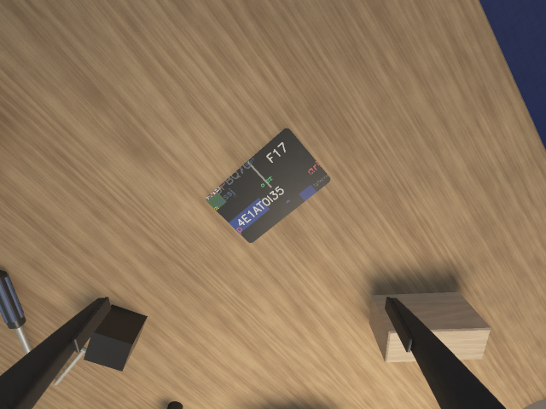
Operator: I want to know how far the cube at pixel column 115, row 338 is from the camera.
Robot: 254mm.
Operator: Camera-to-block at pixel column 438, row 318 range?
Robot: 248mm.
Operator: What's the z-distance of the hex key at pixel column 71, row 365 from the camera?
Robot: 305mm.
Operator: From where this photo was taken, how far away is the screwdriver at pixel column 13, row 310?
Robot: 270mm.
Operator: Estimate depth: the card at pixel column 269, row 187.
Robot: 240mm.
